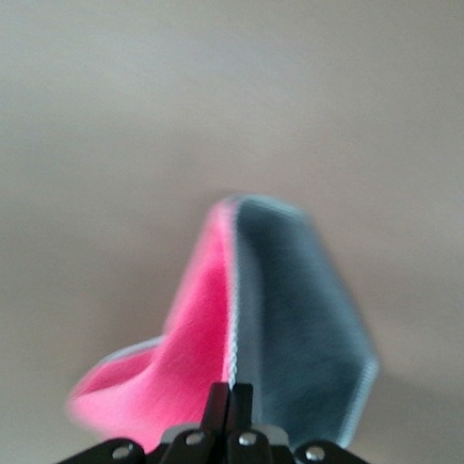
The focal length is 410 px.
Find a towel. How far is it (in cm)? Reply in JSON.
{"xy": [264, 317], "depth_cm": 22.8}
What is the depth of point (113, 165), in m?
0.253
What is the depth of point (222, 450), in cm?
12.5
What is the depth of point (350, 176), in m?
0.226
